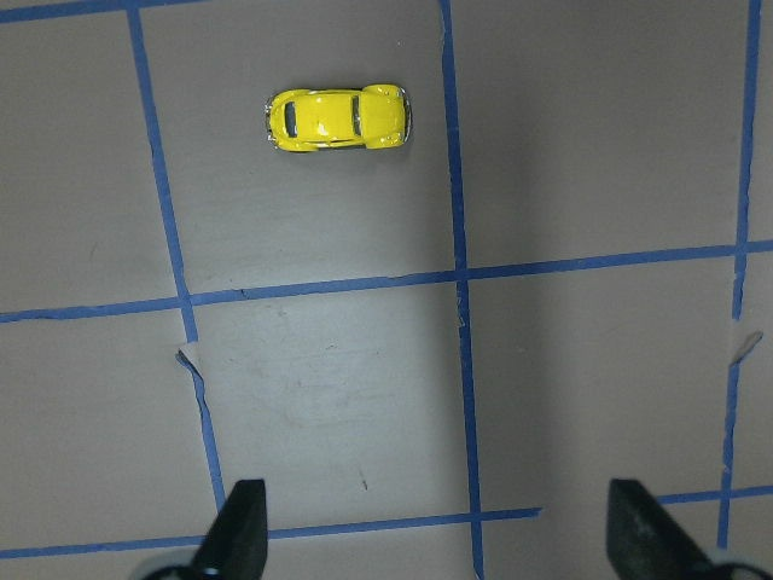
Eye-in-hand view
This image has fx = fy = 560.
Prompt: What's the minimum gripper opening that fits around the small glossy yellow beetle car at (x=307, y=120)?
Response: 43 millimeters

Prompt: From the image, estimate how long the small glossy yellow beetle car at (x=307, y=120) really is.
Response: 113 millimeters

